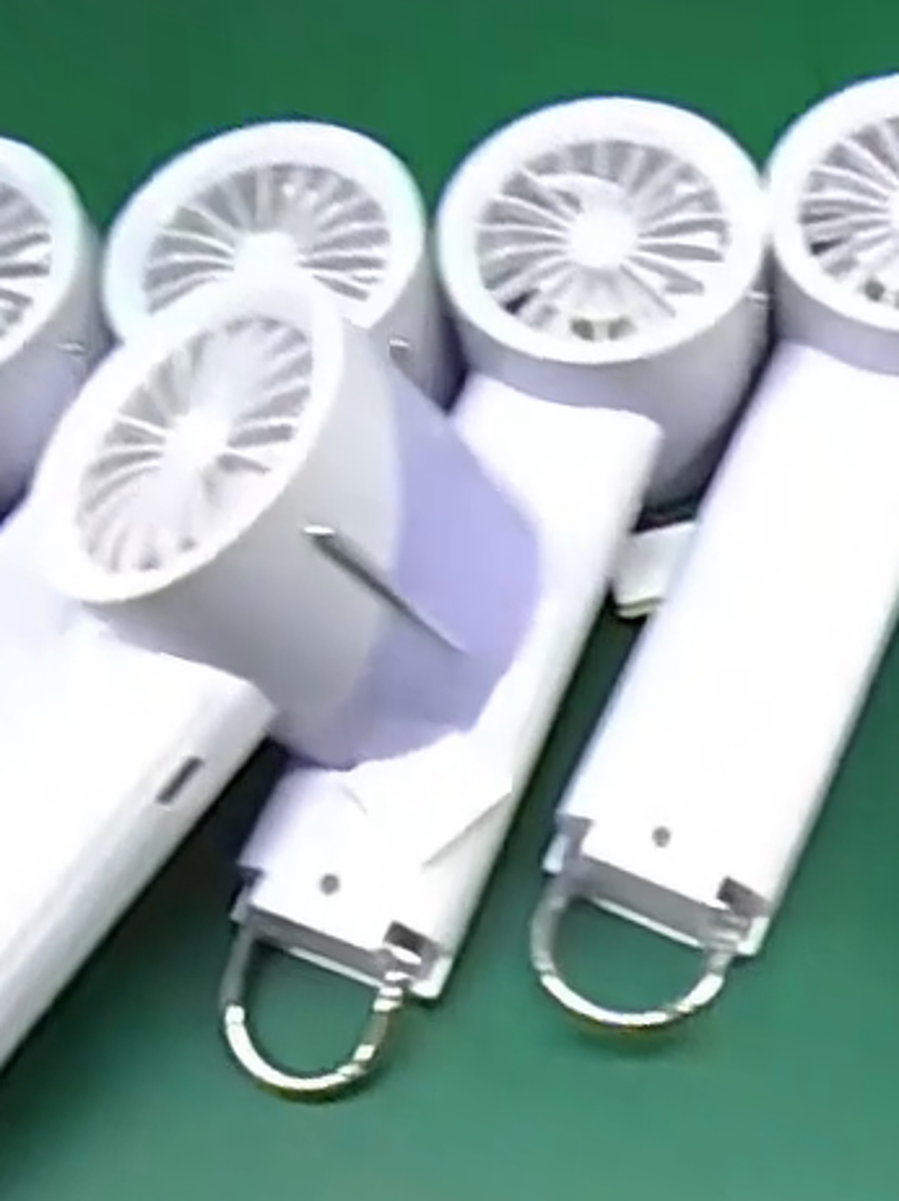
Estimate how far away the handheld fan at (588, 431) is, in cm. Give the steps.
Endpoints: (645, 99), (339, 1092)
Physical span ~ 19.7 cm
Apparent span = sqrt((645 - 339)**2 + (1092 - 99)**2) = 1039 px
Focal length ~ 1550 px
Depth = focal length * physical span / apparent span = 1550 * 19.7 / 1039 = 29.4 cm
